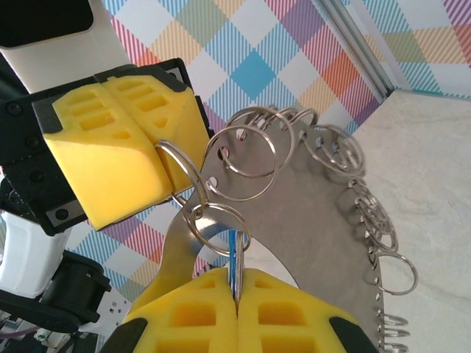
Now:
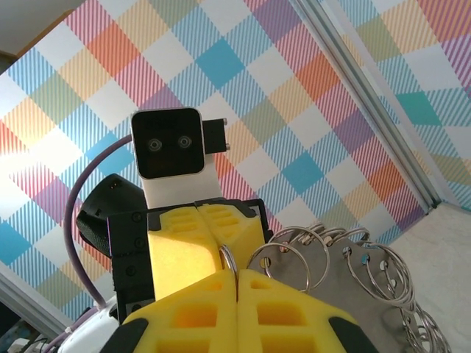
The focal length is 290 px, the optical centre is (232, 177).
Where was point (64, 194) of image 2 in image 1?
out of view
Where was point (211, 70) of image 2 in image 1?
out of view
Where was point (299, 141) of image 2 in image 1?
[245, 38]
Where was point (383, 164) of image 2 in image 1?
[336, 56]
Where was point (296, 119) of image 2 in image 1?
[239, 12]
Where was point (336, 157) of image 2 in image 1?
[287, 52]
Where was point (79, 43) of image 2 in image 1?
out of view
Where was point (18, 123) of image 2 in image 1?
out of view
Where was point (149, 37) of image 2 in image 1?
out of view
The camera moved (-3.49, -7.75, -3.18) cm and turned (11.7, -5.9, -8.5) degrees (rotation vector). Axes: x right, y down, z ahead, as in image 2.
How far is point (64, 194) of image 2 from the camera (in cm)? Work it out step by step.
Match in image 1: out of view, so can't triangulate
Depth by eye ≈ 70.9 cm
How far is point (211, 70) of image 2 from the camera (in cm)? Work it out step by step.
Match in image 1: out of view, so can't triangulate
Depth by eye ≈ 69.1 cm
